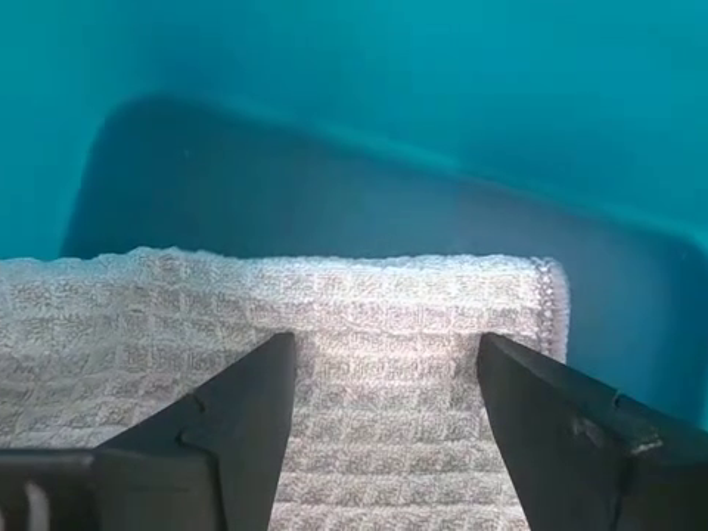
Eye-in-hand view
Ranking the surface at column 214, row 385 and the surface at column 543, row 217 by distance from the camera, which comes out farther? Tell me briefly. The surface at column 543, row 217.
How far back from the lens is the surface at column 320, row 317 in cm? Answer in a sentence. The depth is 10.7 centimeters.
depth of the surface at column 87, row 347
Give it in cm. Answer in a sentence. The camera is 10.0 centimeters from the surface at column 87, row 347.
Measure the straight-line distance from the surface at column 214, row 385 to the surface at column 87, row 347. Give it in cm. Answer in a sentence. It comes to 4.1 centimeters.
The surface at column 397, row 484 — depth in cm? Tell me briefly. 10.9 centimeters, roughly.
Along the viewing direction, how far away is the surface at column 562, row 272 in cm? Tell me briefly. About 11.5 centimeters.
